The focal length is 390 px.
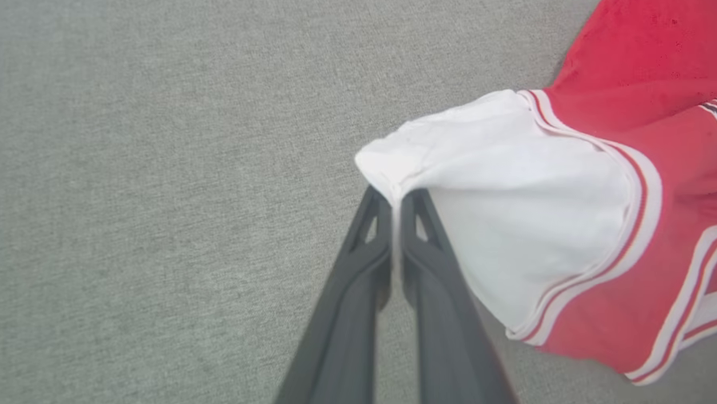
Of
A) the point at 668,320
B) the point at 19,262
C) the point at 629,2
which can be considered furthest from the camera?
the point at 629,2

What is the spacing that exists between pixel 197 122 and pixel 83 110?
0.071 meters

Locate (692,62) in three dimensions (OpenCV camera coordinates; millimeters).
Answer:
(232, -96, 234)

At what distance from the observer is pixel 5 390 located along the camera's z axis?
19.9 centimetres

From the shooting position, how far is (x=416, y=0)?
28.4 centimetres

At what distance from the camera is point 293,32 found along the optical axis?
27.2 cm

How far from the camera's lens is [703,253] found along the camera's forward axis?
7.19 inches

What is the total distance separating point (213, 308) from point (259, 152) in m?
0.086

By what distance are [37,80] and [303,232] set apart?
0.202 metres

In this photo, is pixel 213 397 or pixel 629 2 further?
pixel 629 2

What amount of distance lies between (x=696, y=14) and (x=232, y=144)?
341mm

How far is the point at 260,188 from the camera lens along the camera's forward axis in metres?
0.227

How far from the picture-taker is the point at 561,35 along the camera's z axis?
26.8cm

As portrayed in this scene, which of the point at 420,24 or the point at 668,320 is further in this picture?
the point at 420,24

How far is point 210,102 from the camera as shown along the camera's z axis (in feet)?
0.819

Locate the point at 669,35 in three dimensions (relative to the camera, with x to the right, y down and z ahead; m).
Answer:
(0.223, -0.119, 0.242)

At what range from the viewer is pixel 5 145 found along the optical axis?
0.244 metres

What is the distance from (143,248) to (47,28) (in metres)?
0.190

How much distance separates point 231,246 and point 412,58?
0.164 metres

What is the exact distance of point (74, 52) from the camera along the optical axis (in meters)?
0.271

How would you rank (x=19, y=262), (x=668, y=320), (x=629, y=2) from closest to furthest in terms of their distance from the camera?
(x=668, y=320), (x=19, y=262), (x=629, y=2)

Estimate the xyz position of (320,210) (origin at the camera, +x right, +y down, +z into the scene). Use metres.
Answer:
(-0.020, 0.004, 0.222)

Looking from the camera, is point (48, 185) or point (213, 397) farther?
point (48, 185)
